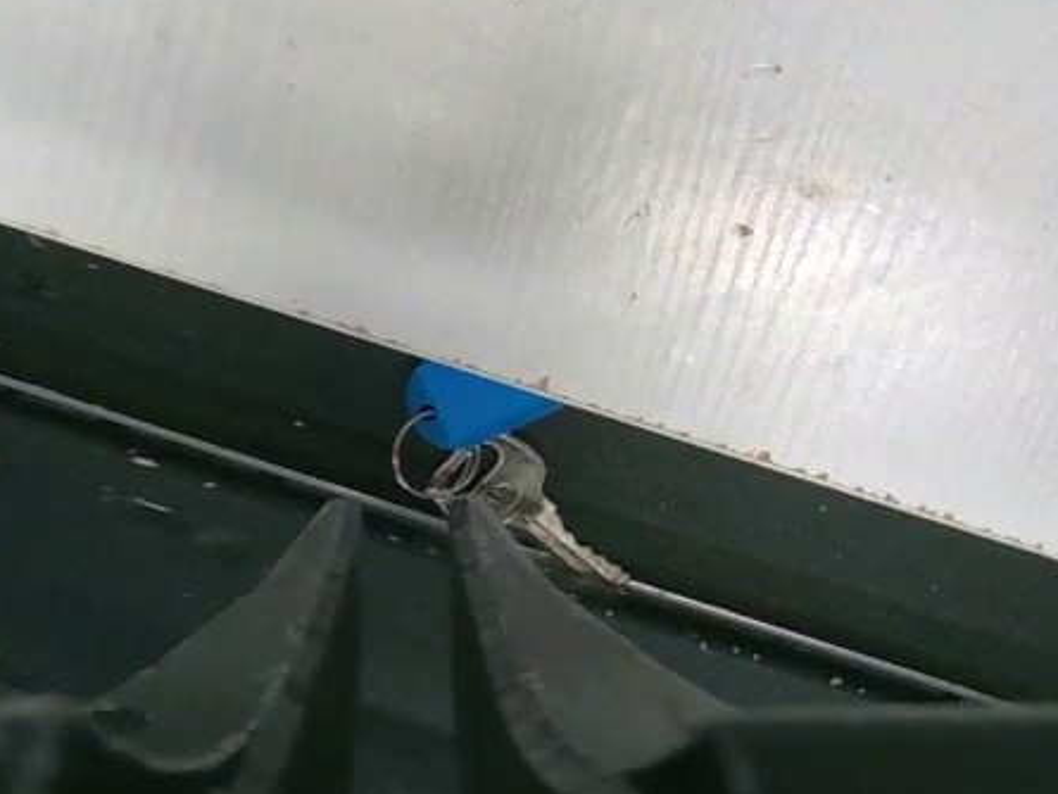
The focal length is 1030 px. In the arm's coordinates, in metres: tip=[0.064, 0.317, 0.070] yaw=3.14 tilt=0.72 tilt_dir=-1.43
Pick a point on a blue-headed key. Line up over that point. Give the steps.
Blue-headed key: at (471, 402)
Going straight down, the gripper lands at: (447, 431)
Error right in the picture ≈ 0.005 m
Error up in the picture ≈ 0.007 m
Picture right, in the arm's axes = (cos(yaw), sin(yaw)) = (cos(3.14), sin(3.14)) = (-1.000, 0.002)
Picture up, in the arm's axes = (-sin(yaw), cos(yaw)) = (-0.002, -1.000)
Move = error right × picture right + error up × picture up = 0.005 × (-1.000, 0.002) + 0.007 × (-0.002, -1.000) = (-0.005, -0.007) m
Goal = tip + move = (0.064, 0.317) + (-0.005, -0.007) = (0.059, 0.310) m
Distance to move = √((-0.005)² + (-0.007)²) = 0.009 m
Lined up before the move (within 0.02 m)? 0.009 < 0.02, so yes
